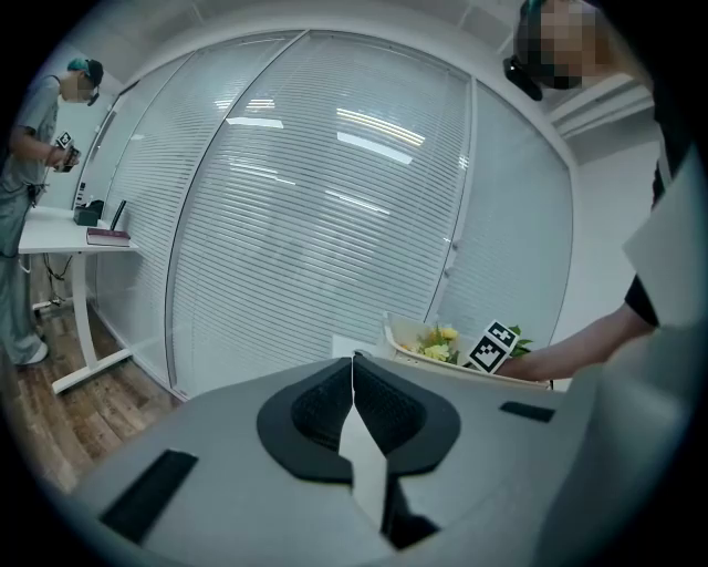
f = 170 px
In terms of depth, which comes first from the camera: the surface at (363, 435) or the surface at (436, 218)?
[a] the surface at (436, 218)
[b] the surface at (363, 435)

b

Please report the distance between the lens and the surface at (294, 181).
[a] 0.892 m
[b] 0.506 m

b

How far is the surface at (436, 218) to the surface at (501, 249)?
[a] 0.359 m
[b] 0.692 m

a

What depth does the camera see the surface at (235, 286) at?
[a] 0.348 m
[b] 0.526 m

b

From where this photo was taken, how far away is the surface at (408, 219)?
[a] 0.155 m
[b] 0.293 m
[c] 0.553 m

c

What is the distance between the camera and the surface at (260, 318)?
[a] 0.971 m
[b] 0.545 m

b

